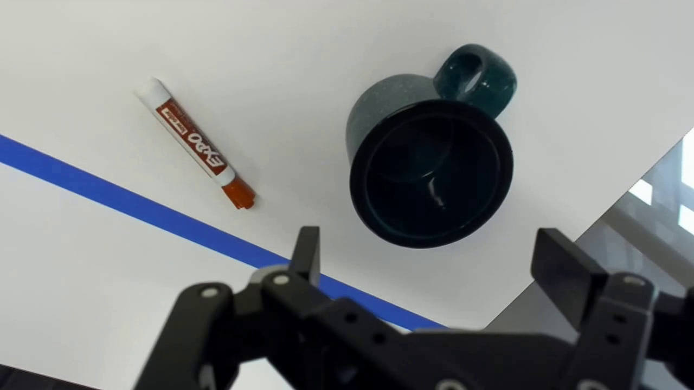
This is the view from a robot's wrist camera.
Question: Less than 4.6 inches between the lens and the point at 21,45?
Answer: no

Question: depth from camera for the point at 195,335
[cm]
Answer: 9.1 centimeters

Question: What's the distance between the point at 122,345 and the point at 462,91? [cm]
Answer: 41.2 centimeters

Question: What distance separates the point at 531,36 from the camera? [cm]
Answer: 29.5 centimeters

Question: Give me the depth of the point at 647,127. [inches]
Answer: 13.4 inches

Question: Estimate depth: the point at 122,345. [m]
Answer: 0.413 meters

